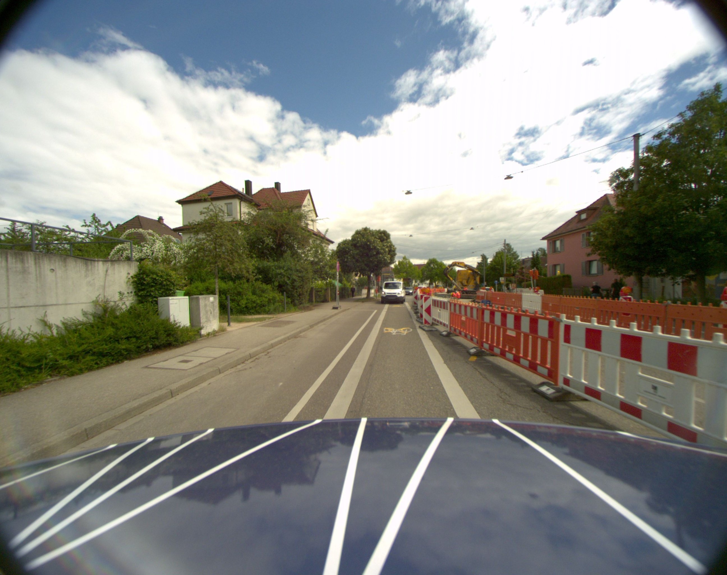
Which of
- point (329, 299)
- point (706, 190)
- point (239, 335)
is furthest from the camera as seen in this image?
point (329, 299)

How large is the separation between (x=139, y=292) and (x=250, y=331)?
11.6 ft

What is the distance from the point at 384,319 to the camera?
11843 millimetres

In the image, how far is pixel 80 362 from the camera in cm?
441

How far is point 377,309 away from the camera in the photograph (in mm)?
16257

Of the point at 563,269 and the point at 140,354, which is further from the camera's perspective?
the point at 563,269

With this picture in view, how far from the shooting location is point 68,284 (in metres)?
4.71

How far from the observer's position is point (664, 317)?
6330mm

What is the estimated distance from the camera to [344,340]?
8079 millimetres

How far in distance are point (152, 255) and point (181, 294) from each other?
1241 centimetres

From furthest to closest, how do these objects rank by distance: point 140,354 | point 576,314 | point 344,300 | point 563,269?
point 563,269, point 344,300, point 576,314, point 140,354

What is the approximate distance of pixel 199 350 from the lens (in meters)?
6.42

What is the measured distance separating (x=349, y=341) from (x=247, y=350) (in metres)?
2.88

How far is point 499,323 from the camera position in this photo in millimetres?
4789

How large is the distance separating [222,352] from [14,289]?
11.0 ft

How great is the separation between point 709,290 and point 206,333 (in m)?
27.9

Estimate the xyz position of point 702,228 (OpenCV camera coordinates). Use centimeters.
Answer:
(1589, -292, 1201)

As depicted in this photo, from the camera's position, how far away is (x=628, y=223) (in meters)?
13.6

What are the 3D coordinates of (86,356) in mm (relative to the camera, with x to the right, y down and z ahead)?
(-4863, 1145, 4459)

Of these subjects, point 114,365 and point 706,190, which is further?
point 706,190

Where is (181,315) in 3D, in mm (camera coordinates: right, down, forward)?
(-4728, 638, 6569)

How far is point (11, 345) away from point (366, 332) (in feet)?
23.9

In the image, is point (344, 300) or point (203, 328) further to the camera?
point (344, 300)
